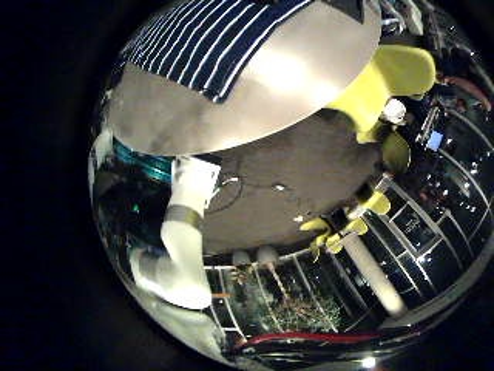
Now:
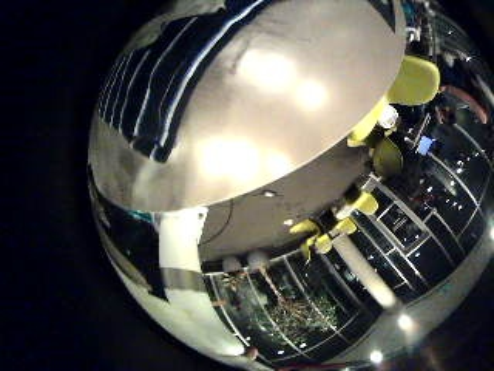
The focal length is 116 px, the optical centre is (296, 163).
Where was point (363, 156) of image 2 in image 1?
[375, 155]
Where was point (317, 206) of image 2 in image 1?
[328, 205]
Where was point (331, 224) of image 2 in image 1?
[342, 224]
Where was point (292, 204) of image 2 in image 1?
[303, 200]
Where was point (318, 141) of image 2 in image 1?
[299, 110]
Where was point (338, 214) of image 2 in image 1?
[350, 214]
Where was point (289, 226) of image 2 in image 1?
[300, 223]
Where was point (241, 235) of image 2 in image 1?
[252, 229]
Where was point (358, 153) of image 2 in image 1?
[370, 151]
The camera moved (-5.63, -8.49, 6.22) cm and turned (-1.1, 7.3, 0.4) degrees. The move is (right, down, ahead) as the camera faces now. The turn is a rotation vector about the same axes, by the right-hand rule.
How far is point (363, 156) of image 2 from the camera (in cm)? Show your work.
Same point in image 1: (375, 155)
Lens distortion: too large to triangulate
Estimated depth ~ 206.3 cm
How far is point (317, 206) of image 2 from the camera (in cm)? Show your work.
Same point in image 1: (328, 205)
Lens distortion: small
Corrected for the turn = (328, 205) rotated by (1.1, -7.3, -0.4) degrees = (313, 201)
Disparity in y = 201 - 206 = -5 px, too small to triangulate
Estimated depth ~ 229.5 cm
